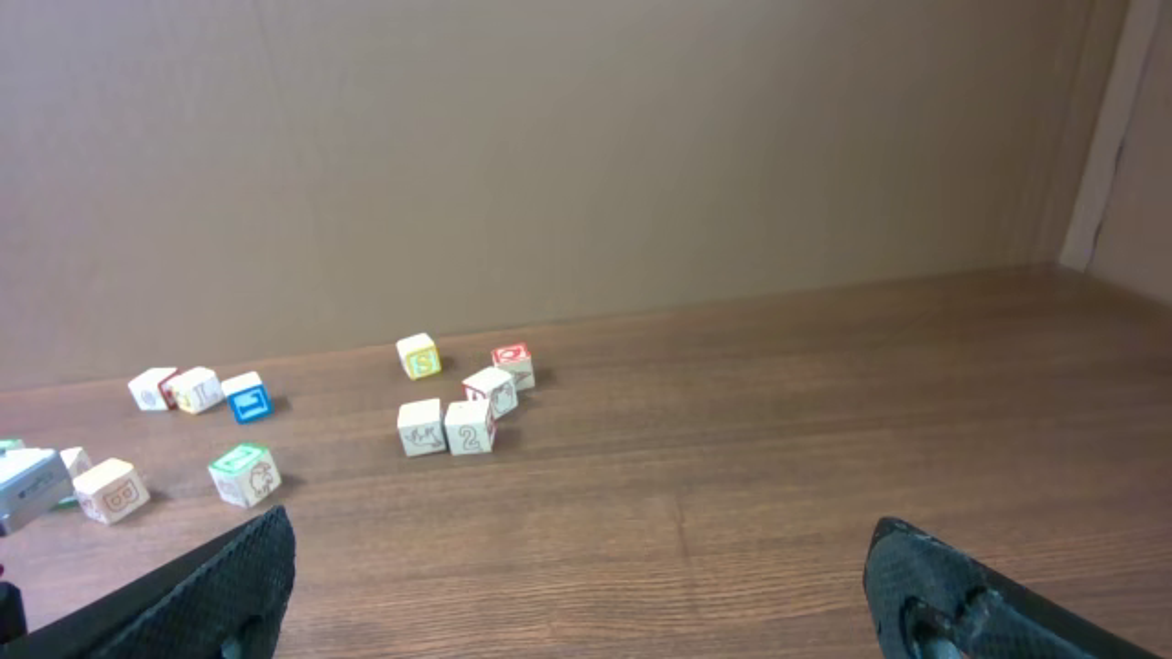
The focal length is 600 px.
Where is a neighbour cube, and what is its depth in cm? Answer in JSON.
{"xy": [246, 475], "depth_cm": 40.7}
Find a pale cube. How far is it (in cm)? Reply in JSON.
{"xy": [422, 414], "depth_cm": 44.4}
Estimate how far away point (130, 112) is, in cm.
53.5
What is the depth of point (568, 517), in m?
0.373
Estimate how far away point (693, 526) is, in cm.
35.4
